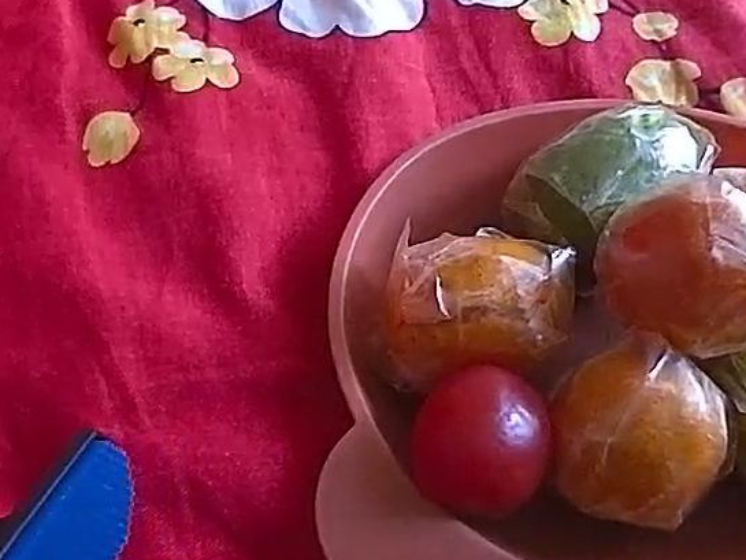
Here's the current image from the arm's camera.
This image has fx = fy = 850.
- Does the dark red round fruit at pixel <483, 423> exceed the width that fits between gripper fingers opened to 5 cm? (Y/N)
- N
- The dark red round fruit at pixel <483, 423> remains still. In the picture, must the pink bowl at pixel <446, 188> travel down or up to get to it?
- down
